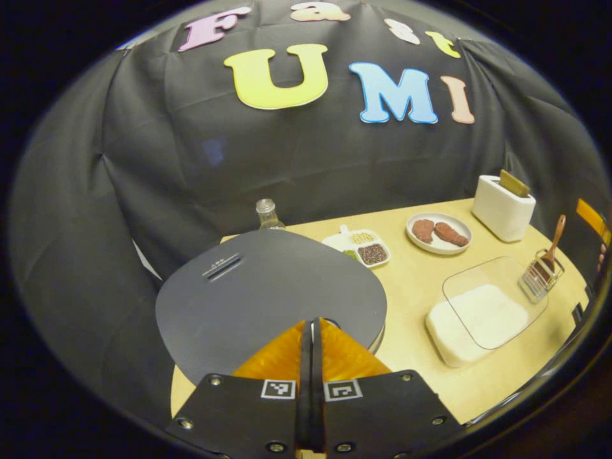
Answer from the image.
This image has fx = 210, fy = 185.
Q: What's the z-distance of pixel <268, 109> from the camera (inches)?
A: 21.0 in
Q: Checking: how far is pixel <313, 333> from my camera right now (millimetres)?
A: 120 mm
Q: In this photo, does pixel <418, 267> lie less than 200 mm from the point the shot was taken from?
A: no
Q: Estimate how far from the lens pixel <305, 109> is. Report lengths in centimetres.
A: 55.2 cm
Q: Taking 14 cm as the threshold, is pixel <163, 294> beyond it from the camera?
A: yes
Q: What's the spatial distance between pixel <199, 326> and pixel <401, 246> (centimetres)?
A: 54.7 cm
